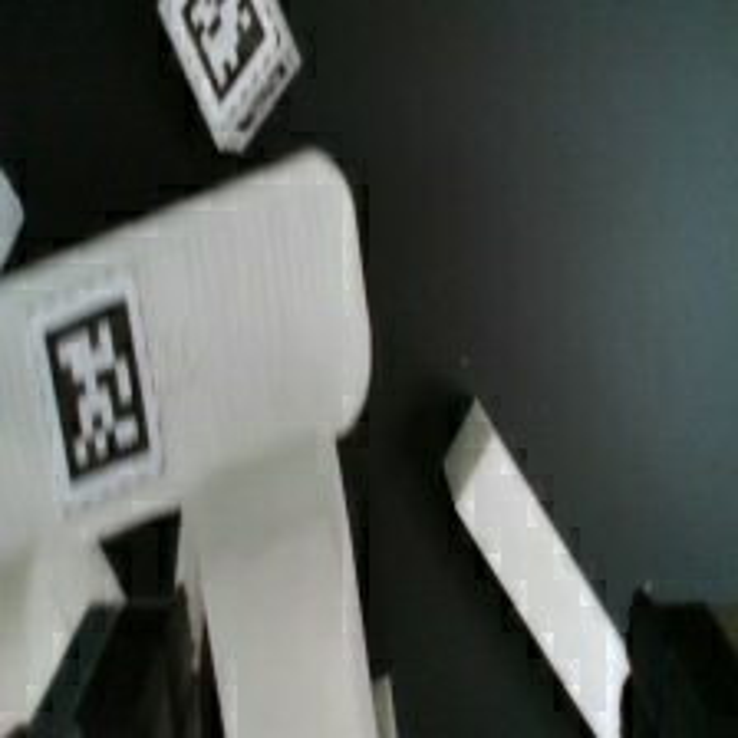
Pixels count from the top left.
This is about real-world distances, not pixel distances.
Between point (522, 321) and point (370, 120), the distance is 3 inches.
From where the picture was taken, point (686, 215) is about 8 inches away.
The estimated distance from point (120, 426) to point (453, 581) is 6 inches.
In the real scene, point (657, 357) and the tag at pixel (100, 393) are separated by 8 inches, point to point.
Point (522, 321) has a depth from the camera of 8 inches.
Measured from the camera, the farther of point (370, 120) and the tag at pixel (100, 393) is point (370, 120).
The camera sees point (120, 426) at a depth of 5 inches.
